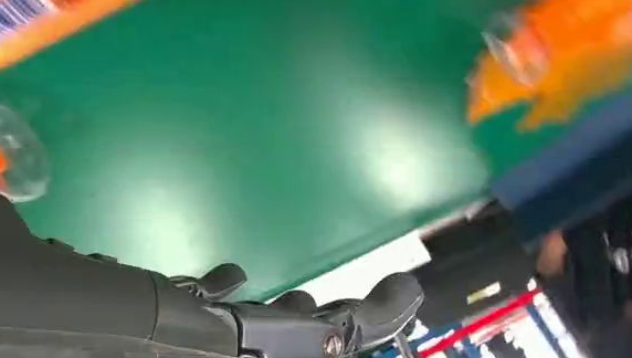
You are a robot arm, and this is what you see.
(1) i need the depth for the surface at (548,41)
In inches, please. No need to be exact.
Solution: Around 16 inches.
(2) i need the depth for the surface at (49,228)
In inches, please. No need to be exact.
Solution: Around 16 inches.
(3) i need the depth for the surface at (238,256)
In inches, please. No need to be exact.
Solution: Around 25 inches.
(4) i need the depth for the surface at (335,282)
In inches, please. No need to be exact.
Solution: Around 35 inches.
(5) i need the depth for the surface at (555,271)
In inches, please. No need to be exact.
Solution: Around 39 inches.
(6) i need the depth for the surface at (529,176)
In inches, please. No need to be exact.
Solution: Around 30 inches.
